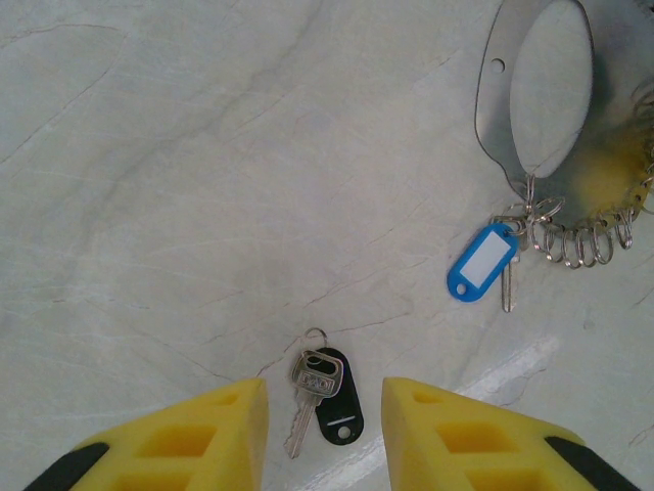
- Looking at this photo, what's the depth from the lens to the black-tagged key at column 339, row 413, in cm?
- Depth: 20 cm.
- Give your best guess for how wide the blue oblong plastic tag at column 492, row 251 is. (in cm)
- Maybe 2 cm.
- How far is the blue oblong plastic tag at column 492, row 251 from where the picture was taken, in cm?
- Close to 22 cm.
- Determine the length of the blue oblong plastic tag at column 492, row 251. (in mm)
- Maybe 50 mm.
